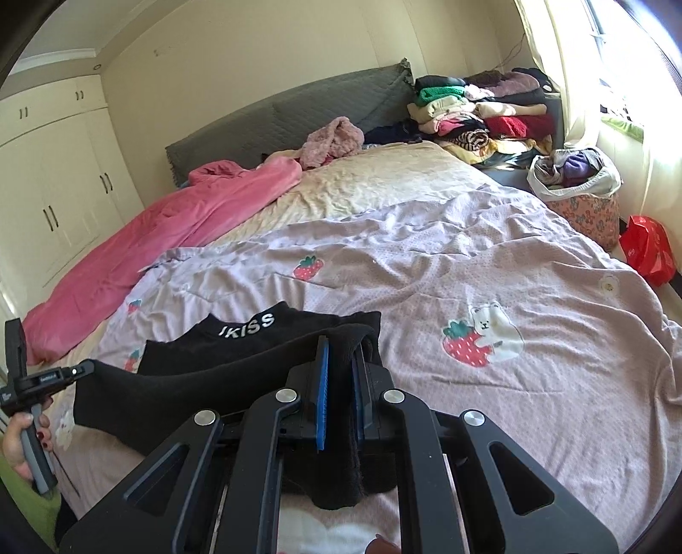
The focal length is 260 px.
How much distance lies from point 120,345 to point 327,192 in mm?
804

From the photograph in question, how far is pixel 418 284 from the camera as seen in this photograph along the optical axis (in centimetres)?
34.2

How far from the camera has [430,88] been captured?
1.23 meters

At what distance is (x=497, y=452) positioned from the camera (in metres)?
0.05

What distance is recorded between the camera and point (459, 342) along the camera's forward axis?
0.26 meters

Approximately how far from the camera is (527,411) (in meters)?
0.17

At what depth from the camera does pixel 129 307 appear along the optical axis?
0.60 metres

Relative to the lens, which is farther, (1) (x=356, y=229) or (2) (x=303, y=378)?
(1) (x=356, y=229)

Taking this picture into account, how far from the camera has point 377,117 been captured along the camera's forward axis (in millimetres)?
1622

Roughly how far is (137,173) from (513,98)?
3.40 m

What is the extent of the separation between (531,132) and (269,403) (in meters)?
1.77

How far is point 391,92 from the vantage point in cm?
152.9

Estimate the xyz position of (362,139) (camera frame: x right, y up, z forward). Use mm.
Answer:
(151, 910, 1521)

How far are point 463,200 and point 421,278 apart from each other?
0.27 m

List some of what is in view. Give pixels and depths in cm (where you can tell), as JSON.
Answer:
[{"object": "fuzzy pink garment", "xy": [335, 143], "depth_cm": 146.8}, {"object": "red bag", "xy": [650, 252]}, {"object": "floral basket", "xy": [584, 205]}]

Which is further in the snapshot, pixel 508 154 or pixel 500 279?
pixel 508 154

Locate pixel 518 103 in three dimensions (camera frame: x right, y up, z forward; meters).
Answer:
(1.080, 1.066, 1.024)

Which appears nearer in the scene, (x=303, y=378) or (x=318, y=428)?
(x=318, y=428)
